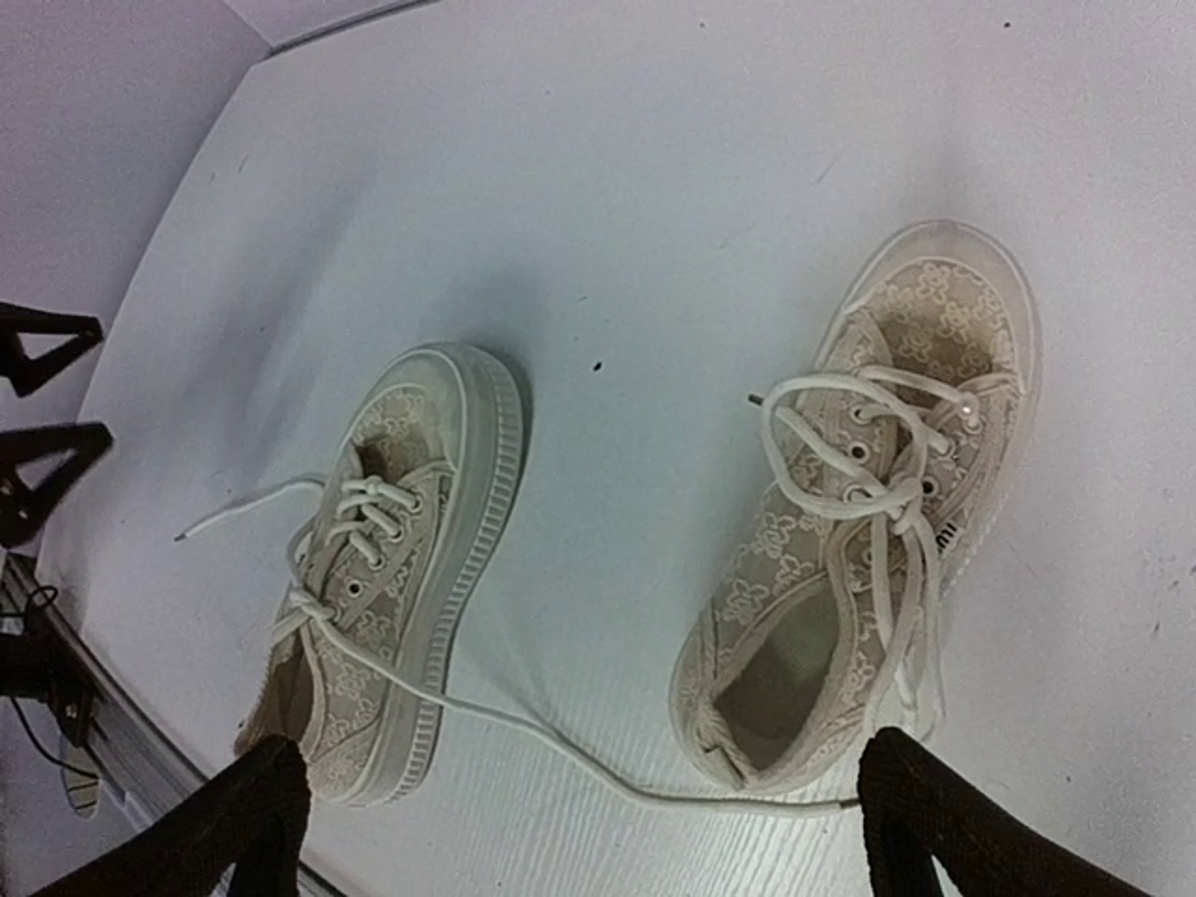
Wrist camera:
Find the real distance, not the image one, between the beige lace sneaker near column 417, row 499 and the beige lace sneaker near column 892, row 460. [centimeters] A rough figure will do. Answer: ~20 centimetres
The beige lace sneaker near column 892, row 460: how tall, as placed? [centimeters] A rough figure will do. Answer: ~9 centimetres
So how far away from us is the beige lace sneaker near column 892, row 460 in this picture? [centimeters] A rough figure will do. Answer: ~21 centimetres
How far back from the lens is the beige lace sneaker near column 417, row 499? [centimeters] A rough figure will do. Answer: ~29 centimetres
